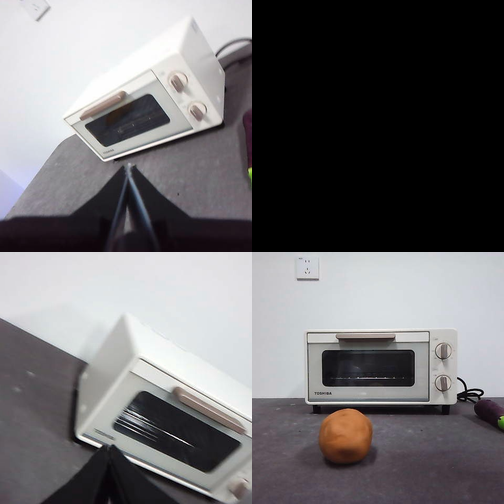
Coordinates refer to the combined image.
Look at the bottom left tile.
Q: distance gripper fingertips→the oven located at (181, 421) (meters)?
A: 0.375 meters
